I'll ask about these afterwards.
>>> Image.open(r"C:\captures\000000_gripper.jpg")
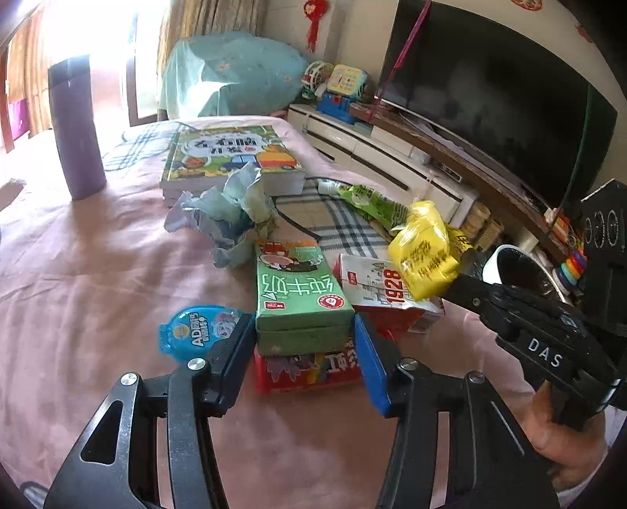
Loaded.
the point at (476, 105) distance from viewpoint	73.2cm
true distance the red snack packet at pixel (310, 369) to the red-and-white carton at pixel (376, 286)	7.7cm
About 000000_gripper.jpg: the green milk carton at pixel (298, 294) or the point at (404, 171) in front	the green milk carton at pixel (298, 294)
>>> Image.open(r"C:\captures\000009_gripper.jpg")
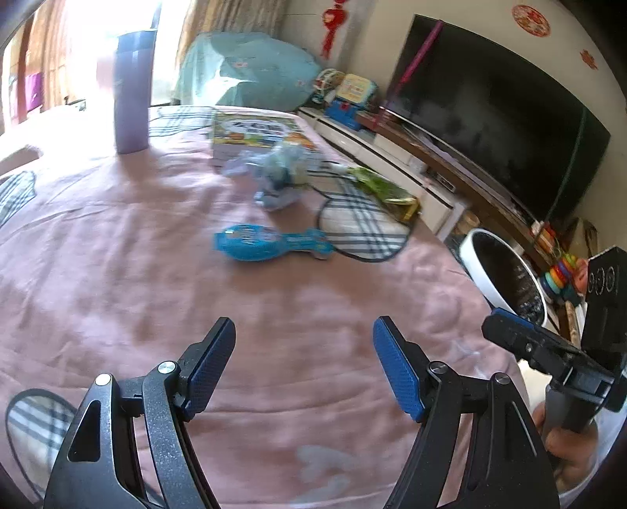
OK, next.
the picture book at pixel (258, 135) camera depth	32.5cm
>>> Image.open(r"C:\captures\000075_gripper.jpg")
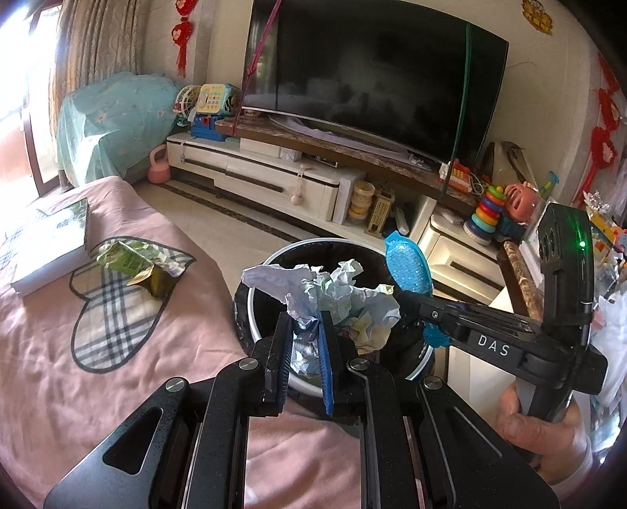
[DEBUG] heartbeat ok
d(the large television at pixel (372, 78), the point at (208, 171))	97.6cm
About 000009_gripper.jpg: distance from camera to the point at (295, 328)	16.8cm
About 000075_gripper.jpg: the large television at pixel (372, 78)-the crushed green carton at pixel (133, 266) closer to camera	the crushed green carton
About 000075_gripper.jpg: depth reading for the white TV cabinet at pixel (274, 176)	105.9cm
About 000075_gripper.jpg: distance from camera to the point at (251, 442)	14.7cm
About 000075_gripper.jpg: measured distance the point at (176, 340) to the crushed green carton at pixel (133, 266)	10.6cm
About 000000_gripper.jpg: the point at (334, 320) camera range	11.6cm
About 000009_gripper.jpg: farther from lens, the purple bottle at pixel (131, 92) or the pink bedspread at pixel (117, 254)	the purple bottle
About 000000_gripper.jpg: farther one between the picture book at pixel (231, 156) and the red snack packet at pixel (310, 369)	the picture book
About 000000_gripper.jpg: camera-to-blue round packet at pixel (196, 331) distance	13.3cm
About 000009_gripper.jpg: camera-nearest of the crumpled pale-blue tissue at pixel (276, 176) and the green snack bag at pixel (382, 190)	the crumpled pale-blue tissue
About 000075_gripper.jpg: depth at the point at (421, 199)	95.8cm
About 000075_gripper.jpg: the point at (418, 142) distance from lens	88.0cm
